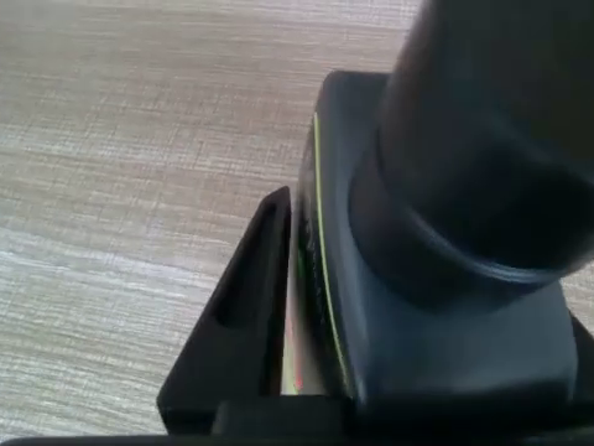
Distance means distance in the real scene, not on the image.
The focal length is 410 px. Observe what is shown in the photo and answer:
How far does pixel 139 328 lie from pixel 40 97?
0.145 metres

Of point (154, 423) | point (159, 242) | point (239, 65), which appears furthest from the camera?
point (239, 65)

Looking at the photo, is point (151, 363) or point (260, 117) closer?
point (151, 363)

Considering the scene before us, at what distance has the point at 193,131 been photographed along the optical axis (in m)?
0.201

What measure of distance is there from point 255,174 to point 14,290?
0.362ft

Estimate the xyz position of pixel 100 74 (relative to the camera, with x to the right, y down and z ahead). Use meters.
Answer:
(-0.106, -0.080, 0.226)

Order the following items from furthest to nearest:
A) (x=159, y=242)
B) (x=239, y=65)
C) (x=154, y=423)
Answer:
(x=239, y=65), (x=159, y=242), (x=154, y=423)

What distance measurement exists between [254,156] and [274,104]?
32 millimetres

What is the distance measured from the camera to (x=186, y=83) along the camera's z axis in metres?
0.216

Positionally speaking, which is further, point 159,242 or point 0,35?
point 0,35

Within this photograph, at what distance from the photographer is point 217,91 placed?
0.211 m

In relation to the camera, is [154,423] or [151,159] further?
[151,159]

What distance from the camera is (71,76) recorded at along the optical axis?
0.749ft

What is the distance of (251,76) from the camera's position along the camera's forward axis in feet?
0.699

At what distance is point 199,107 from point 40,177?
82 millimetres

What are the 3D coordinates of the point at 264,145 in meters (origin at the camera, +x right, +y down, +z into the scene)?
(-0.015, -0.037, 0.192)

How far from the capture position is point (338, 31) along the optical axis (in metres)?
0.221

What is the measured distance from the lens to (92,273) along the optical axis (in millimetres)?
175

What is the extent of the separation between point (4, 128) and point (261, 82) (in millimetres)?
133

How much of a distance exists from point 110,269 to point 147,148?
0.202 feet

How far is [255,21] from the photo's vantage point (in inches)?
9.11

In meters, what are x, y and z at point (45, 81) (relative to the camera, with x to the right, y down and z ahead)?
(-0.136, -0.077, 0.229)

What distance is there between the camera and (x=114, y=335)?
0.162 metres
